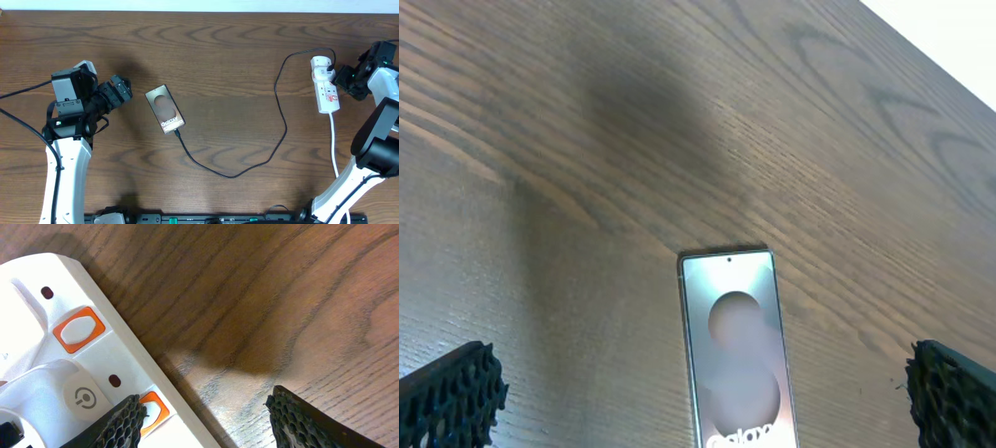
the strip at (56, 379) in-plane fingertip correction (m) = left: 0.05 / up: 0.02
